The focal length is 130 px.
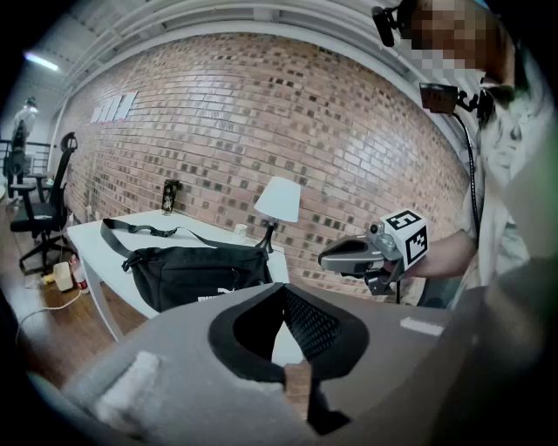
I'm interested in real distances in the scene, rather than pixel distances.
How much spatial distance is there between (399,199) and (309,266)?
0.836 metres

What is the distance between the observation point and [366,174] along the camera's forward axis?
2.392ft

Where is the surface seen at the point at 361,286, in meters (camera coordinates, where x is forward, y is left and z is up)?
(0.870, -0.633, -0.511)

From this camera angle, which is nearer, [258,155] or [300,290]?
[300,290]

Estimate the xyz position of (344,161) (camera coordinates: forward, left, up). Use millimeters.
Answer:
(710, -390, 359)

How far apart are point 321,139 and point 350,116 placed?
298mm

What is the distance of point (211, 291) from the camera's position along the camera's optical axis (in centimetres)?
25.4

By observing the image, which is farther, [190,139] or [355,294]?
[355,294]

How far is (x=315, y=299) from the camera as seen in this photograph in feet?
0.253

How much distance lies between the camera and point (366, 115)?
656mm

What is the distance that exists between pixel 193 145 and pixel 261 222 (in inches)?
25.08

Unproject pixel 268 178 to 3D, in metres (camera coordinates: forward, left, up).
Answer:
(0.709, 0.067, 0.239)

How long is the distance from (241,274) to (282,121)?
797 mm

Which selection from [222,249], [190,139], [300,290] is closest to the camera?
[300,290]

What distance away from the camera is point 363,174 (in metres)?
0.728

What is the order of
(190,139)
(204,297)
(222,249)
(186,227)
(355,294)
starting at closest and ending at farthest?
(204,297) → (222,249) → (186,227) → (190,139) → (355,294)

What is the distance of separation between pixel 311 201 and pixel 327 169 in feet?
0.699

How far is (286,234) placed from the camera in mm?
770

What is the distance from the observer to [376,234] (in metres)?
0.203

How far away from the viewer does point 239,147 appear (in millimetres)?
670

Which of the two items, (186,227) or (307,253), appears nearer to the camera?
(186,227)

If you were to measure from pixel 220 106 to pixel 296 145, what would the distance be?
53.6 centimetres

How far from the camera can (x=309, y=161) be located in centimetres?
70.2
